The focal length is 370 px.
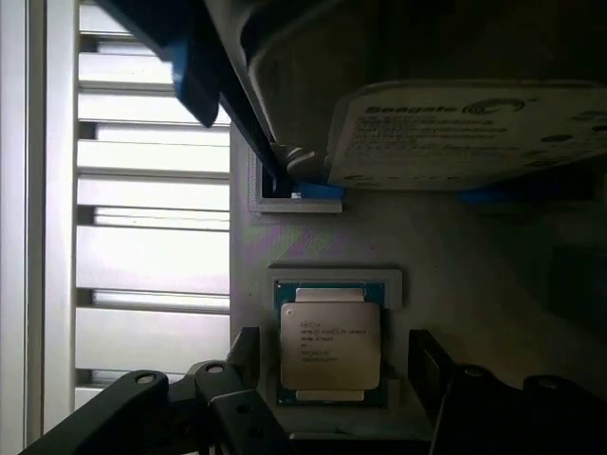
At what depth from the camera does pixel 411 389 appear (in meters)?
0.170

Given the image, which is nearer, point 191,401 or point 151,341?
point 191,401

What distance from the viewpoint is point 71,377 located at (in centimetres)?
18.0

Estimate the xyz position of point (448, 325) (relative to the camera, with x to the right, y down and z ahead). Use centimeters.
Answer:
(6.6, 4.2, 16.8)

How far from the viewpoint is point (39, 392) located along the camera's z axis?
0.597ft

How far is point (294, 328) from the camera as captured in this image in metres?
0.154

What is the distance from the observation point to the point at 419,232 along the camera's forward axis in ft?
0.545

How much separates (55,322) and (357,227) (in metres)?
0.152

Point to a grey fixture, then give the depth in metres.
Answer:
(474, 275), 0.166 metres

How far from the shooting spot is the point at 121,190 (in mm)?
176

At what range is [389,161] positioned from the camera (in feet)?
0.303

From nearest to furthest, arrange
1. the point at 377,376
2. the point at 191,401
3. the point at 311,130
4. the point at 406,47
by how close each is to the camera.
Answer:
the point at 406,47 < the point at 311,130 < the point at 191,401 < the point at 377,376

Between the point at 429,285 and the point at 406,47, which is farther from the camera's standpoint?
the point at 429,285

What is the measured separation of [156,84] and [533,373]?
0.218 meters

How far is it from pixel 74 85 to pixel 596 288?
23.8cm

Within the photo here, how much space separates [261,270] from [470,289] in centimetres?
9.4

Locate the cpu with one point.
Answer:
[329,346]

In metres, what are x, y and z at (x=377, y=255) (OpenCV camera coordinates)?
(0.033, 0.011, 0.167)

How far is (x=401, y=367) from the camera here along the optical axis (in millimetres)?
169

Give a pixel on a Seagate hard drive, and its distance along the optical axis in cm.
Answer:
(465, 133), 6.5 cm
